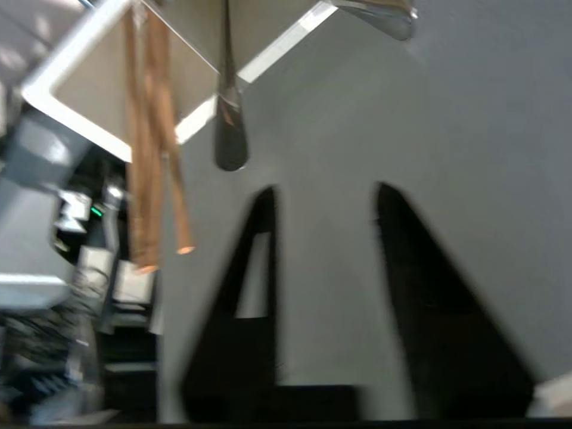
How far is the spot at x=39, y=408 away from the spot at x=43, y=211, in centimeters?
It's about 99.2 cm.

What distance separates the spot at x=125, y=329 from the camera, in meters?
0.719 m from the camera.

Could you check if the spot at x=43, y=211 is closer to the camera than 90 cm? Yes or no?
yes

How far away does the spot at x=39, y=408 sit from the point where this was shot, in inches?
I'd estimate 50.9 in.

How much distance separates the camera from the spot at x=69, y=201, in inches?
Looks like 27.9 in.

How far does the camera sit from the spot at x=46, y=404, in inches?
51.2 in or so.

